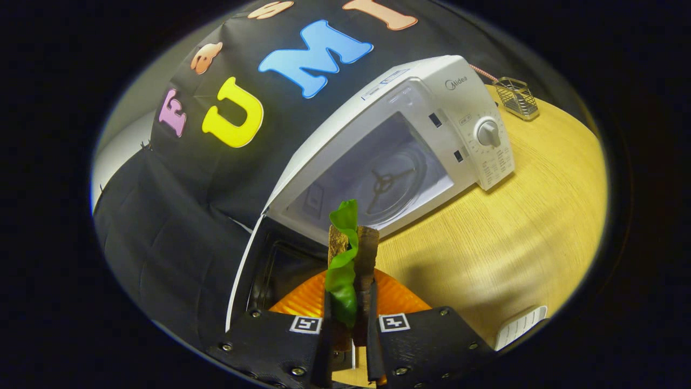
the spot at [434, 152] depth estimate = 0.229 meters
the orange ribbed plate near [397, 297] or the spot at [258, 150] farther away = The spot at [258, 150]
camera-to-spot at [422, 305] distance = 0.077 meters
